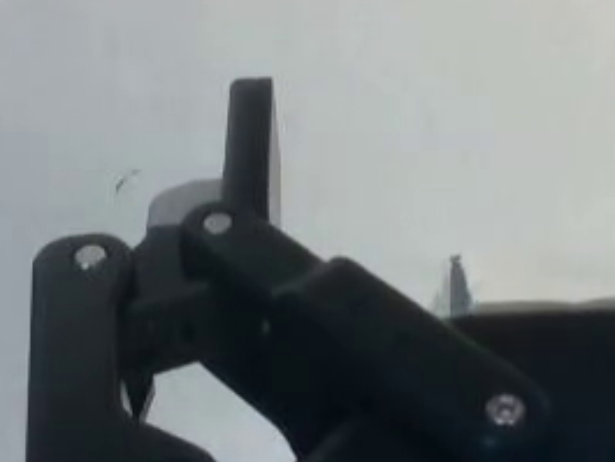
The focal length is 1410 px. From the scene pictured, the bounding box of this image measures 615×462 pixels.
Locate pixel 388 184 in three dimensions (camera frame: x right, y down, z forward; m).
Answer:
(0.036, -0.021, 0.625)

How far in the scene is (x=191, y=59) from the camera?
0.584 m

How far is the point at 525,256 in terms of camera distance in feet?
2.141

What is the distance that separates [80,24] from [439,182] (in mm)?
170

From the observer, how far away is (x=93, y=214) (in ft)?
2.069

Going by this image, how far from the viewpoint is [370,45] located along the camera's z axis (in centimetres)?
58.3

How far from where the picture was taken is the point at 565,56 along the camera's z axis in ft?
1.933

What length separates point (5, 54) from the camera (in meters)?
0.581

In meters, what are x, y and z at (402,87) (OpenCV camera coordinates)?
(0.040, -0.060, 0.595)

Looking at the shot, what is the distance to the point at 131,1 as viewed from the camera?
56.8 centimetres

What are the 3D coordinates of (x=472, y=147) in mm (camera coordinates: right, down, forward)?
(72, -36, 615)

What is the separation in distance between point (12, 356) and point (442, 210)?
218 millimetres

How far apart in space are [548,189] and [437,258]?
61 mm

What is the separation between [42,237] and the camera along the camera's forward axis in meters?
0.638

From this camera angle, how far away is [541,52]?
1.927 feet

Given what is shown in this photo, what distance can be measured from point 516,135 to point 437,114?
0.037m
